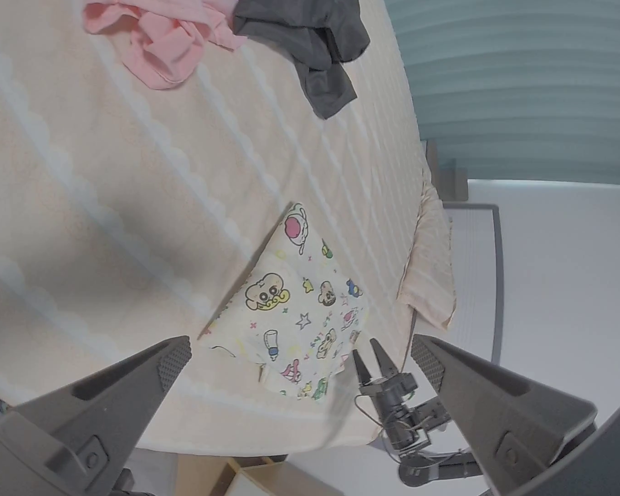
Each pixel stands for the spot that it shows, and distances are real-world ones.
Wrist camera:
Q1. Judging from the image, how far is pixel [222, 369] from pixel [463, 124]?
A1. 177.3 cm

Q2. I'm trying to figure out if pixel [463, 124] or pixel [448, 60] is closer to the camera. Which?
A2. pixel [448, 60]

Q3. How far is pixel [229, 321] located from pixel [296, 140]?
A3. 24.4 cm

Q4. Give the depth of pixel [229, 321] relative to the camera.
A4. 22.3 cm

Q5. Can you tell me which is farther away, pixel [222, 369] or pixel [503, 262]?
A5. pixel [503, 262]

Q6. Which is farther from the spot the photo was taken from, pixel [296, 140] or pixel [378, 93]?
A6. pixel [378, 93]

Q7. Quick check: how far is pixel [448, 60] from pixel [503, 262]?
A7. 116.5 cm

